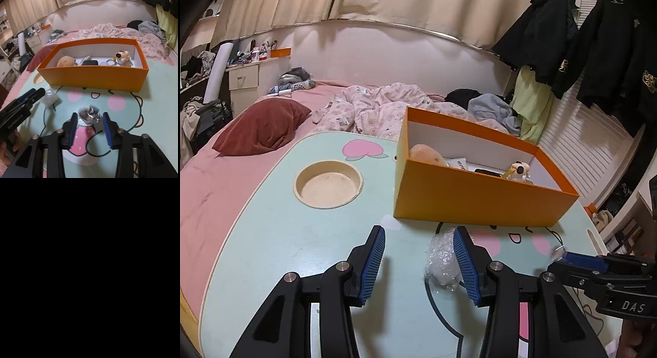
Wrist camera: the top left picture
**which one is more distant the spot at <95, 161> or the spot at <117, 118>**
the spot at <117, 118>

**From this vantage point, how far off is the tan plush at <66, 62>?**
approx. 227 millimetres

**Depth-wise, which is further back, the orange box at <93, 78> or the shiny metal cap at <90, 116>?**
the orange box

**distance camera the spot at <36, 58>**
approx. 753 millimetres

**Which one's nearer, the spot at <74, 57> or the spot at <21, 59>?**
the spot at <74, 57>

